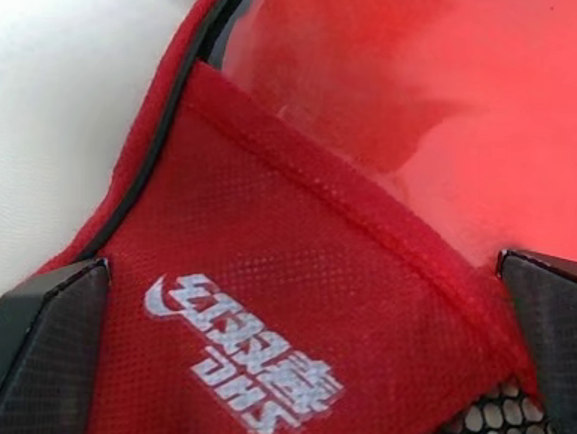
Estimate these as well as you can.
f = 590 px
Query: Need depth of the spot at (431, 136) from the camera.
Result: Around 11.2 centimeters.
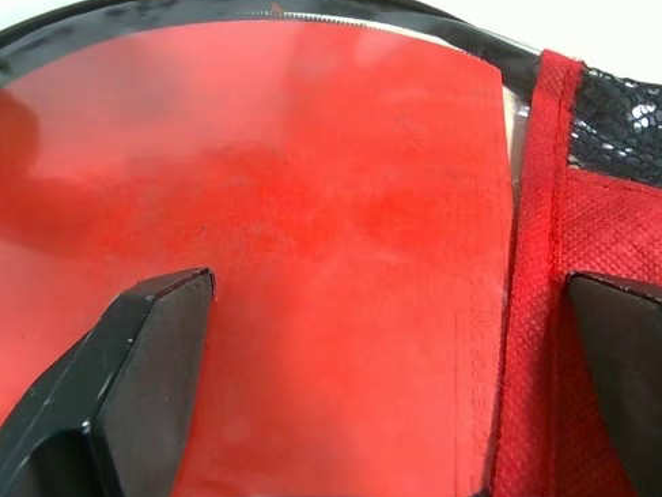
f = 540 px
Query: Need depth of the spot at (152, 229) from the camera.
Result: Around 11.5 centimeters.
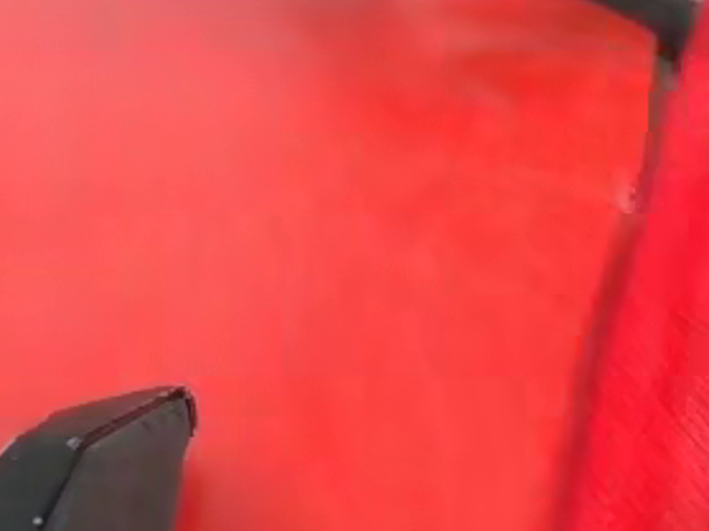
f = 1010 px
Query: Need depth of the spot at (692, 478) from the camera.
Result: Around 10.6 centimeters.
